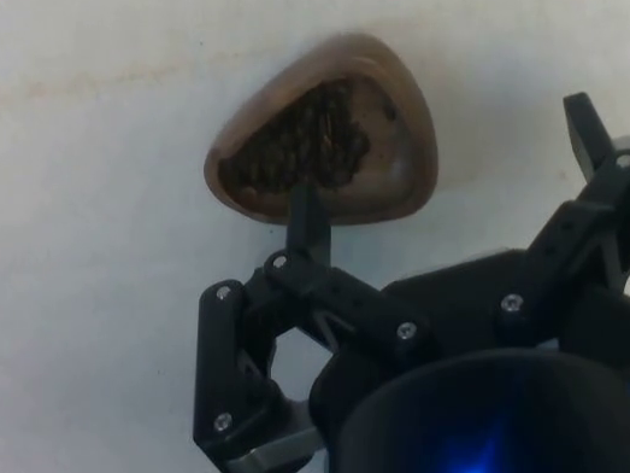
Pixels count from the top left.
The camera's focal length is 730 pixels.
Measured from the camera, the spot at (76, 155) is 32.6 cm away.
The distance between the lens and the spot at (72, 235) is 35.0 cm.
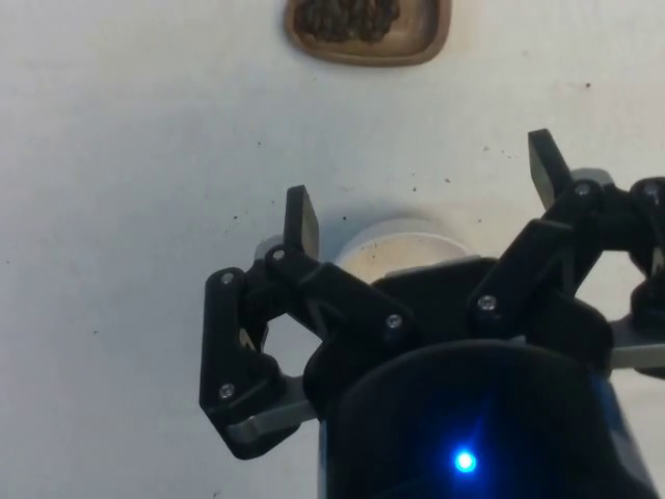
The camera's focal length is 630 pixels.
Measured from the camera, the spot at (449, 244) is 43.4 cm away.
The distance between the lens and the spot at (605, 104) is 40.6 cm.
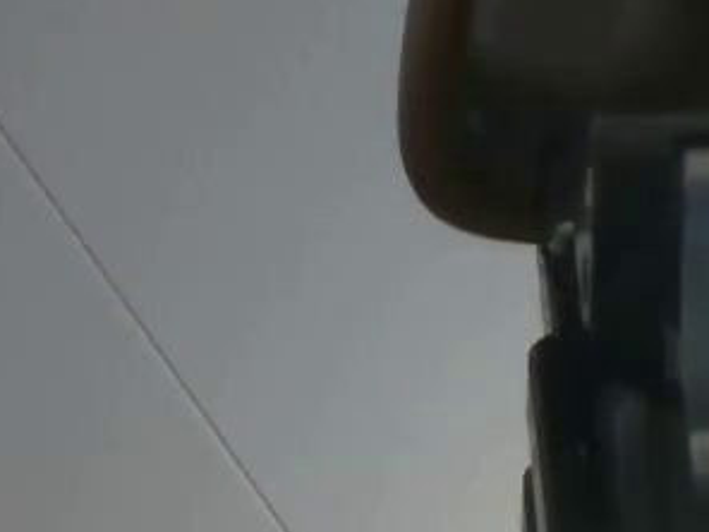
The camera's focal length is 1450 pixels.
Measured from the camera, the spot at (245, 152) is 114.3 cm away.
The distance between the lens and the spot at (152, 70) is 112.0 cm.
